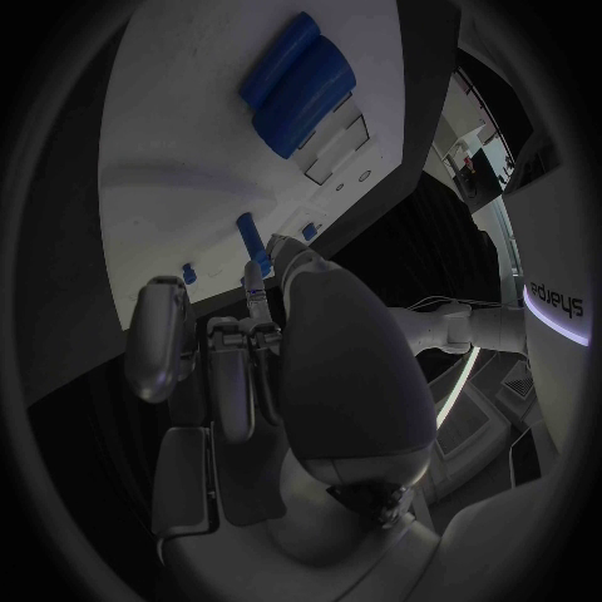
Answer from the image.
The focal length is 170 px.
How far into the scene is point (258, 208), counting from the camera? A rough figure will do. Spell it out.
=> Sixteen centimetres.
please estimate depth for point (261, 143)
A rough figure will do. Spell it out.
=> Eleven centimetres.
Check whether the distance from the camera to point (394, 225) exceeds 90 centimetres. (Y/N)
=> Y.
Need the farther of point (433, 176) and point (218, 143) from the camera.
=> Point (433, 176).
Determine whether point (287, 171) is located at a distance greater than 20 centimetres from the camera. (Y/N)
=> N.
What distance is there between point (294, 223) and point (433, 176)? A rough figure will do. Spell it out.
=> One hundred sixty-two centimetres.
